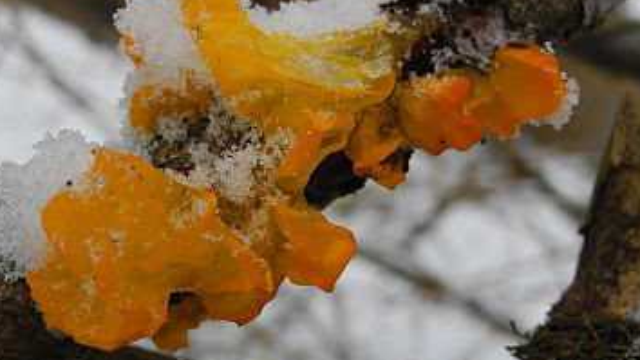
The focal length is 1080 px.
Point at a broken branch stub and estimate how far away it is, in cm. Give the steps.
Location: (622, 228)
Edge pixels: (608, 315), (633, 100)
Size in pixels = √((633 - 608)² + (315 - 100)²) = 216 px
Actual size ≈ 3.5 cm
Distance = focal length × actual size / size in pixels = 1080 × 3.5 / 216 = 17.5 cm
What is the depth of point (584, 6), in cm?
15.9
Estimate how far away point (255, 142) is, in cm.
14.0
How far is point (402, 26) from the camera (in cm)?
14.7
